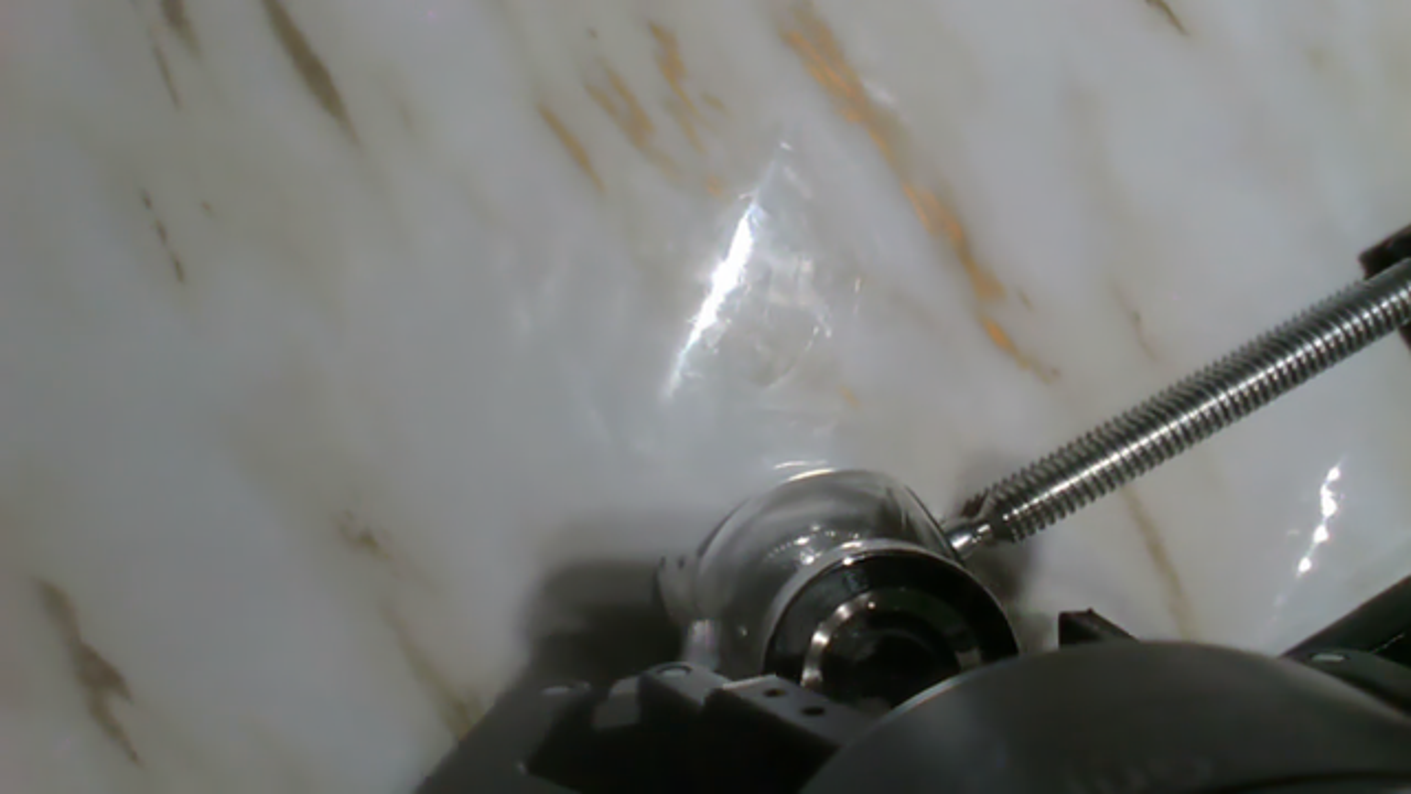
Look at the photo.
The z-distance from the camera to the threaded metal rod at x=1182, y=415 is 26.6 cm.
